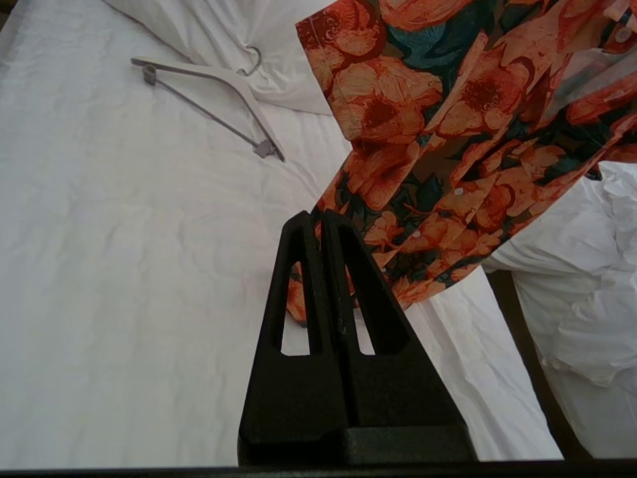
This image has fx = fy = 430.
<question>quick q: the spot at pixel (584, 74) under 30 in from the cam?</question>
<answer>Yes</answer>
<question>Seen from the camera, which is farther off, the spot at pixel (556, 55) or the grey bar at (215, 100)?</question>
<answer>grey bar at (215, 100)</answer>
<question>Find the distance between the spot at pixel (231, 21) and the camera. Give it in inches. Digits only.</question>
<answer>42.3</answer>
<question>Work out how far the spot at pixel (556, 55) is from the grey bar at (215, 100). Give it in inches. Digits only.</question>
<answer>33.1</answer>
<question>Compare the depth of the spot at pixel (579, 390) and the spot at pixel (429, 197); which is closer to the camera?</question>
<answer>spot at pixel (429, 197)</answer>
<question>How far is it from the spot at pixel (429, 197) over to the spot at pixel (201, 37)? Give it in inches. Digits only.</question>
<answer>33.2</answer>
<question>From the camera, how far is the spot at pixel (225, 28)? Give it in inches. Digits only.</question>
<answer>42.4</answer>
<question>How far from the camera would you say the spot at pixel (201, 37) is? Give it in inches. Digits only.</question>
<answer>42.7</answer>
